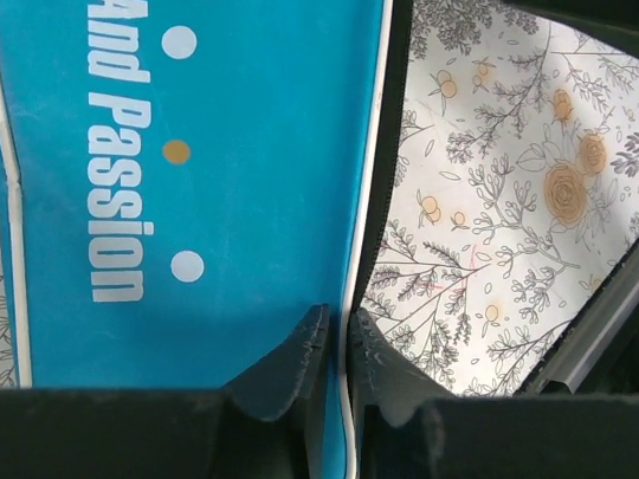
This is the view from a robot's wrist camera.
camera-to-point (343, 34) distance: 17.0 cm
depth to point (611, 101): 30.8 cm
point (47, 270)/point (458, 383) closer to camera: point (47, 270)
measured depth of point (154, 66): 15.7 cm
